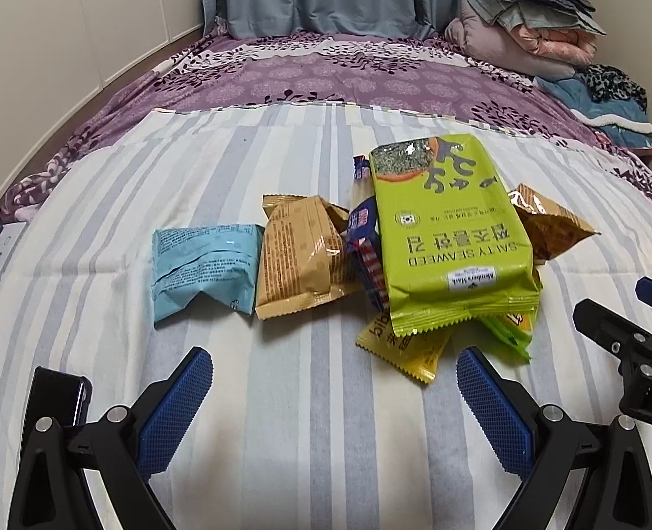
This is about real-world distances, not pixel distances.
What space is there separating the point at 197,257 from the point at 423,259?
148mm

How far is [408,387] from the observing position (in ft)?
0.57

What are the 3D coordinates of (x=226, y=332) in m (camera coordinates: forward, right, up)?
(0.198, -0.068, -0.047)

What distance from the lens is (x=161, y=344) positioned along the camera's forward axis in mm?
190

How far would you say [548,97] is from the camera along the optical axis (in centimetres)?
80.1

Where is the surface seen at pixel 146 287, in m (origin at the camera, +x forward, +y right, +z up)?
(0.210, -0.143, -0.017)

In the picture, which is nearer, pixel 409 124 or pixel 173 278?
pixel 173 278

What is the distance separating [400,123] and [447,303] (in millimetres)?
486

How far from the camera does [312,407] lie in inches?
6.62

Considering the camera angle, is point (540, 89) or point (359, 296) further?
point (540, 89)

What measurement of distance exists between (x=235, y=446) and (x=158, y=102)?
2.724 feet

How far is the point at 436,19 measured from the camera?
1.01 metres

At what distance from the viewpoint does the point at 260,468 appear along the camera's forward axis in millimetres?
143

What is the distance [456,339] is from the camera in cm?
19.2

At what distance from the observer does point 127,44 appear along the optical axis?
1.911 ft

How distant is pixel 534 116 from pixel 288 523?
103.0 cm

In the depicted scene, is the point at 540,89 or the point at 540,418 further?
the point at 540,89

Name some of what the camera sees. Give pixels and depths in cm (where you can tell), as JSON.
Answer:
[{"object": "yellow packet", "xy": [403, 347], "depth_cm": 18.2}, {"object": "light blue packet", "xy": [204, 273], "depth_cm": 18.9}, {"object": "big green seaweed bag", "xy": [448, 233], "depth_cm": 15.6}, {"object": "tan packet", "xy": [300, 258], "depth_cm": 18.6}, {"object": "dark phone", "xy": [57, 396]}]
